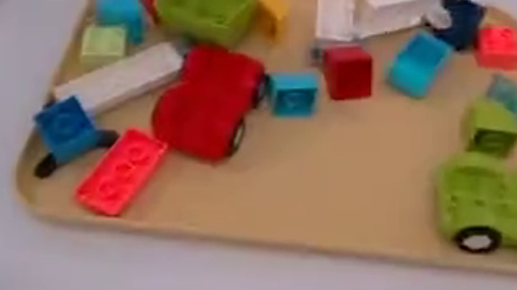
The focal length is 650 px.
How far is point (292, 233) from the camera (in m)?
0.414
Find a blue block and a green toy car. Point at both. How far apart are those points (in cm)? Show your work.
Blue block: at (294, 92), depth ≈ 47.1 cm
Green toy car: at (491, 208), depth ≈ 40.7 cm
Offset across the image ≈ 14.1 cm
Depth offset = 47.1 - 40.7 = 6.4 cm
Distance = sqrt(offset across the image^2 + depth offset^2) = sqrt(14.1^2 + 6.4^2) = 15.5 cm
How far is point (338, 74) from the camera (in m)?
0.493
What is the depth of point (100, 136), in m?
0.442
